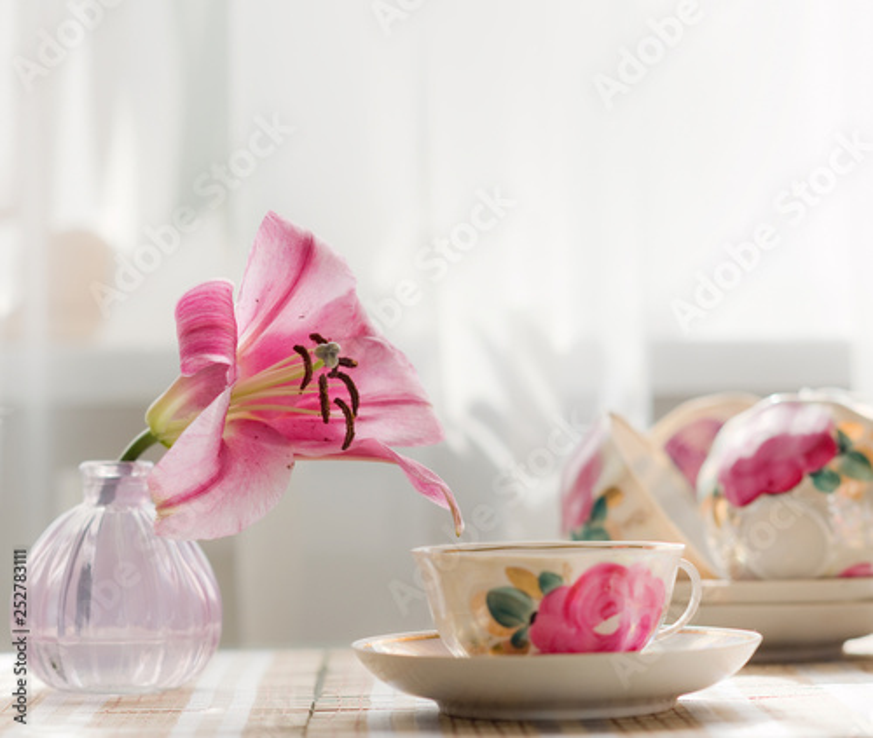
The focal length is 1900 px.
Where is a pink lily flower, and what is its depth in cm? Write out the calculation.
Position in the image: (280, 391)
Endpoints: (161, 534), (353, 280)
Span in the image = sqrt((353 - 161)^2 + (534 - 280)^2) = 318 px
Physical span: about 11.7 cm
Distance from the camera = focal length * physical span / span in the image = 1900 * 11.7 / 318 = 69.9 cm
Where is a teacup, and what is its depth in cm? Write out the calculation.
Position in the image: (552, 594)
Endpoints: (430, 597), (699, 594)
Span in the image = sqrt((699 - 430)^2 + (597 - 594)^2) = 269 px
Physical span: about 9.3 cm
Distance from the camera = focal length * physical span / span in the image = 1900 * 9.3 / 269 = 65.7 cm
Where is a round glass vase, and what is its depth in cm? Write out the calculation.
Position in the image: (117, 594)
Endpoints: (96, 461), (135, 691)
Span in the image = sqrt((135 - 96)^2 + (691 - 461)^2) = 233 px
Physical span: about 9.0 cm
Distance from the camera = focal length * physical span / span in the image = 1900 * 9.0 / 233 = 73.4 cm
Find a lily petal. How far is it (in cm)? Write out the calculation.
Position in the image: (405, 466)
Endpoints: (297, 447), (460, 510)
Span in the image = sqrt((460 - 297)^2 + (510 - 447)^2) = 175 px
Physical span: about 6.4 cm
Distance from the camera = focal length * physical span / span in the image = 1900 * 6.4 / 175 = 69.5 cm
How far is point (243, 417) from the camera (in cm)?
69.2
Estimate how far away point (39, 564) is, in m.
0.740
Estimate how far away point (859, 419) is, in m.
0.871
